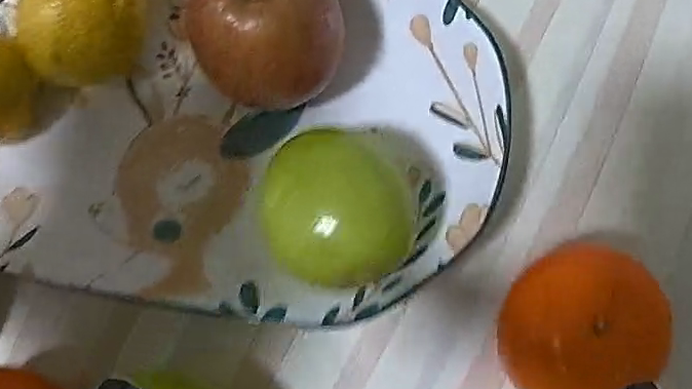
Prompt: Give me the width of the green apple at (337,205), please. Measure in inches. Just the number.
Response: 2.0

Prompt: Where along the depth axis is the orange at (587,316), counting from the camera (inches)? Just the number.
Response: 7.8

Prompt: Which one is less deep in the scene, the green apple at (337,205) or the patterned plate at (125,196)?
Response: green apple

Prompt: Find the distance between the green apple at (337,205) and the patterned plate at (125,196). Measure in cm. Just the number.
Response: 11.6

